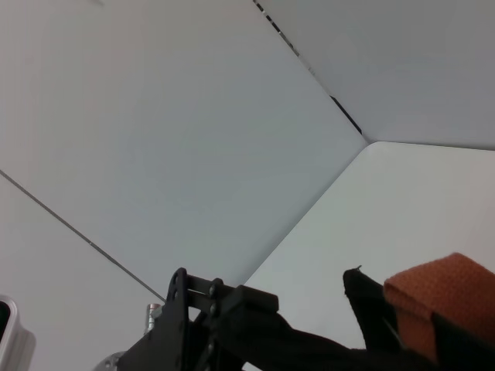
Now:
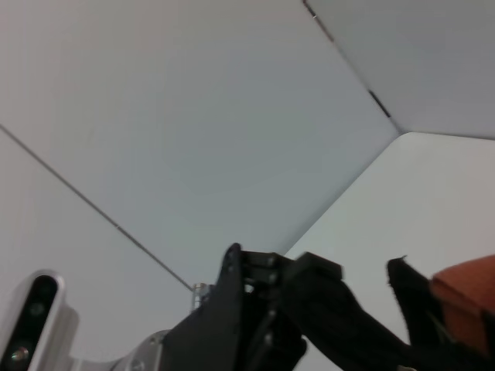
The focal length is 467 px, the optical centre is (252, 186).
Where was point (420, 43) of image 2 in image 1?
[380, 56]
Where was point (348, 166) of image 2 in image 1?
[319, 177]
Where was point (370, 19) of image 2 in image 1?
[332, 33]
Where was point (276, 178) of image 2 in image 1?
[248, 191]
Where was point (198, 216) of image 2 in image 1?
[170, 231]
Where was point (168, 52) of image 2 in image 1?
[135, 69]
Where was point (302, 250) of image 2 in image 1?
[276, 261]
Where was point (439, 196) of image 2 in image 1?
[405, 204]
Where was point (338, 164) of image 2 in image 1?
[309, 175]
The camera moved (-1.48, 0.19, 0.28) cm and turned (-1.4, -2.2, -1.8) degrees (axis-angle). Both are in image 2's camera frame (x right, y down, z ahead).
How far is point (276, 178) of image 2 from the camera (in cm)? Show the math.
Match in image 1: (248, 191)
Lens distortion: small
With the camera's turn undone = (248, 191) rotated by (1.4, 2.2, 1.8) degrees = (266, 180)
Shift in x = 266 - 276 = -10 px
Pixels from centre = 266 - 252 = 14 px
Depth = (focal length × move right - pixels from centre × move ahead) / shift = (467 × (-1.48) - 14 × 0.28) / (-10) = (-691.16 - 3.92) / (-10) = -695.08 / (-10) = 69.5 cm
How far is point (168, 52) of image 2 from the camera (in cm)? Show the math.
Match in image 1: (135, 69)
Lens distortion: small
With the camera's turn undone = (135, 69) rotated by (1.4, 2.2, 1.8) degrees = (157, 55)
Shift in x = 157 - 168 = -11 px
Pixels from centre = 157 - 252 = -95 px
Depth = (focal length × move right - pixels from centre × move ahead) / shift = (467 × (-1.48) - (-95) × 0.28) / (-11) = (-691.16 - (-26.6)) / (-11) = -664.56 / (-11) = 60.4 cm
